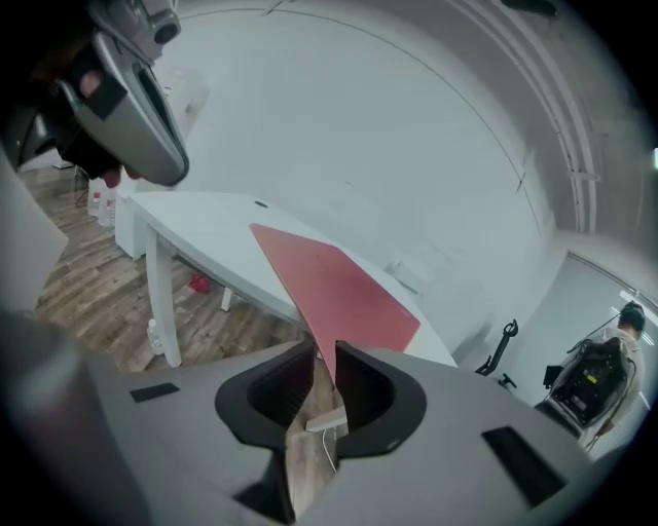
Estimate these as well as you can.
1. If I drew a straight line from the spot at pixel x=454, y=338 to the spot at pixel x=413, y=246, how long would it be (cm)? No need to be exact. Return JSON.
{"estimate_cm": 130}
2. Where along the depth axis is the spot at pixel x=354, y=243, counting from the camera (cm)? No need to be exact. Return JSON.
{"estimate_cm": 94}
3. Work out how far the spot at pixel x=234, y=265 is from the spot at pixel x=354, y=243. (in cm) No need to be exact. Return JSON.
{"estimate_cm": 78}
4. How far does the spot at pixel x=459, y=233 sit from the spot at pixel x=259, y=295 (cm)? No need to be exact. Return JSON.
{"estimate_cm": 127}
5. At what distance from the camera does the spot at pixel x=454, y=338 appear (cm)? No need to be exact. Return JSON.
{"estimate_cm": 132}
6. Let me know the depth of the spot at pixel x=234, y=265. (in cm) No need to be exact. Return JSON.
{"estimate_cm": 23}
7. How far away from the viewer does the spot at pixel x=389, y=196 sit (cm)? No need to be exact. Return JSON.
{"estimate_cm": 84}
